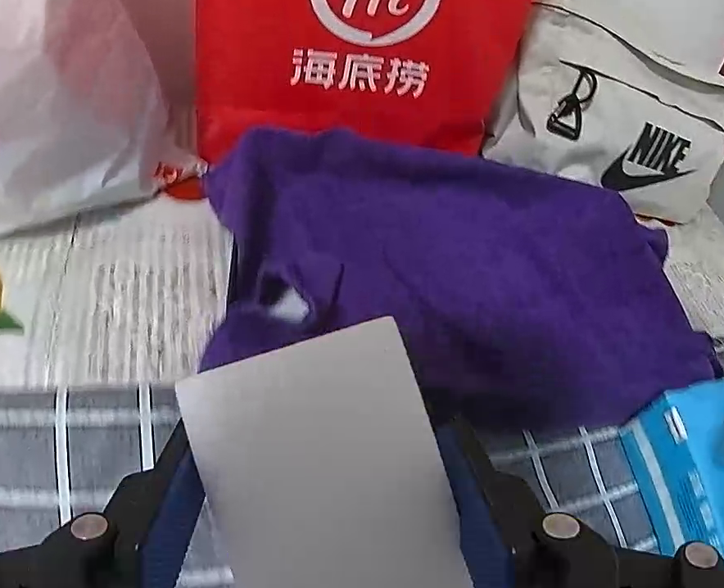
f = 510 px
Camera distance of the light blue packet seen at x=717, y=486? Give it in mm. 216 mm
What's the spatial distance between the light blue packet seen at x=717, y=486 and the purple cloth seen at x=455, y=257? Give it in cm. 23.4 cm
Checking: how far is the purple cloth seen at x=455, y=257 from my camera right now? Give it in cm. 35.4 cm
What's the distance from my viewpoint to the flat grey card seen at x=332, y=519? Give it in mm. 94 mm
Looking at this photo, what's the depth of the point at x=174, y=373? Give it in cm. 25.4 cm
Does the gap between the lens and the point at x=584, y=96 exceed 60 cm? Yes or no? no
